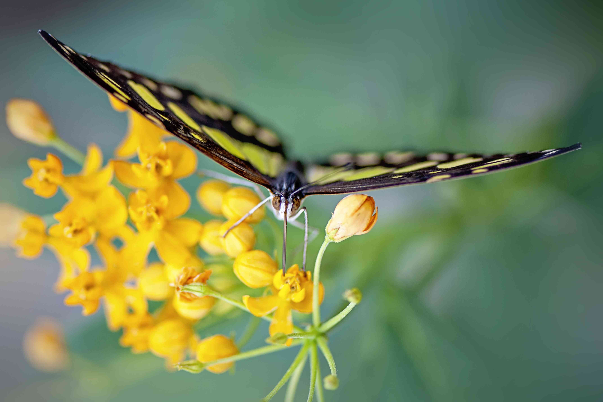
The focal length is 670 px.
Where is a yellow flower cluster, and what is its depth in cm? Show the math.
Location: (172, 244)
Opposite edges: (24, 184), (334, 322)
Size in pixels = √((334 - 24)² + (322 - 184)²) = 339 px
Physical size ≈ 5.2 cm
Depth = focal length · physical size / size in pixels = 670 · 5.2 / 339 = 10.3 cm
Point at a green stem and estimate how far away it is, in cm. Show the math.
Location: (219, 295)
Opposite edges: (184, 285), (301, 329)
Size in pixels = √((301 - 184)² + (329 - 285)²) = 125 px
Physical size ≈ 1.7 cm
Depth = focal length · physical size / size in pixels = 670 · 1.7 / 125 = 9.1 cm
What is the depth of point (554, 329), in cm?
11.8
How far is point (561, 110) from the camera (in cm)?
12.6
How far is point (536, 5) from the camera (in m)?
0.13
